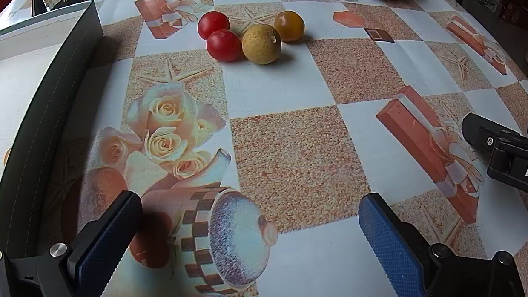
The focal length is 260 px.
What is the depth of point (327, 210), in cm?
11.3
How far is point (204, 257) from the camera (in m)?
0.100
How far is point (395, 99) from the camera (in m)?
0.158
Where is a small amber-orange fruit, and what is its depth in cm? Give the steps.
Pixel: (289, 25)
Edges: (282, 11), (298, 41)
Apparent span = √((298 − 282)² + (41 − 11)²) = 34 px
Real span ≈ 2.4 cm
Depth = focal length × real span ÷ apparent span = 260 × 2.4 ÷ 34 = 18.4 cm
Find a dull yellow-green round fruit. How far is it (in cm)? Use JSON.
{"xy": [262, 44], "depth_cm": 15.6}
